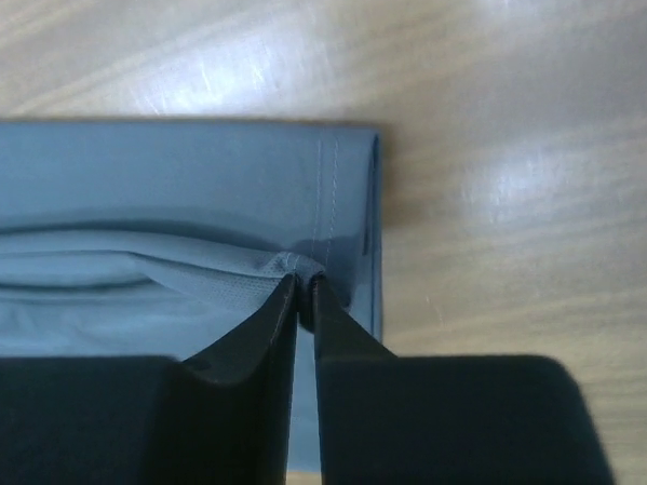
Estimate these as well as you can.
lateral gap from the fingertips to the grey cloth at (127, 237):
left by 0.08 metres
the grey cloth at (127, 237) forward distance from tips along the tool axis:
0.04 metres
